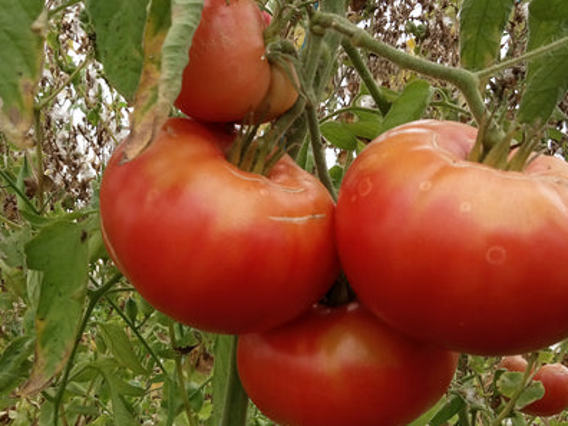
Work out how far the tomato calyx @ (256, 149) is from the camera's viewpoint.
20.5 inches
